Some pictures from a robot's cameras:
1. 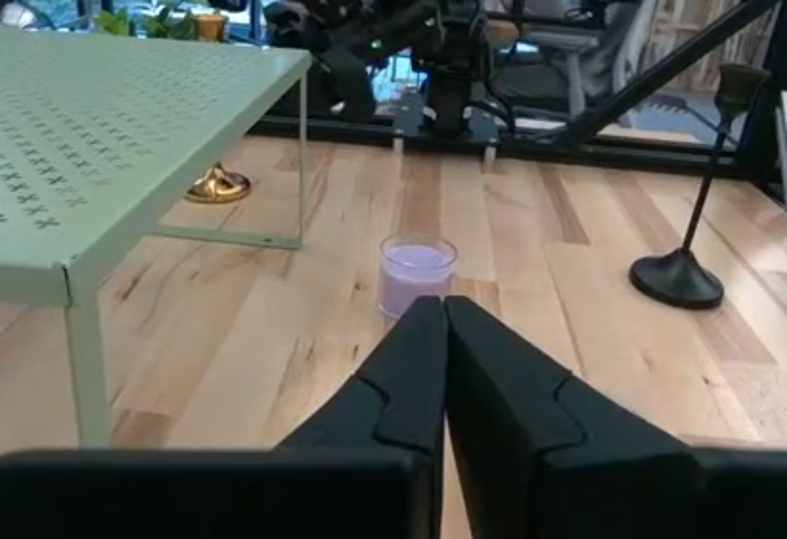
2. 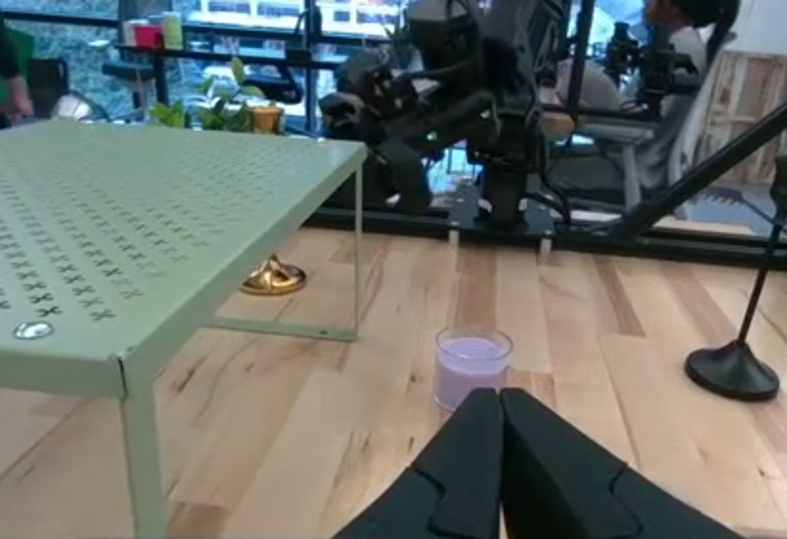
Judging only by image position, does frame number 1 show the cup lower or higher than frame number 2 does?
Higher

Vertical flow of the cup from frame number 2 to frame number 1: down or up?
Up

